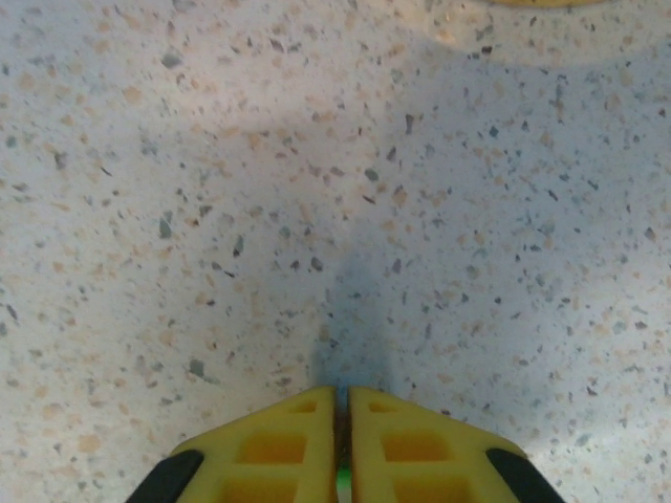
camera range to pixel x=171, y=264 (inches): 4
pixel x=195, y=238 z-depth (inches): 4
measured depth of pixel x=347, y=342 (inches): 4
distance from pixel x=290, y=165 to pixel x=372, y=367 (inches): 2
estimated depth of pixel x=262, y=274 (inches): 4
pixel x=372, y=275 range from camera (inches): 4
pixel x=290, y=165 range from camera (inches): 4
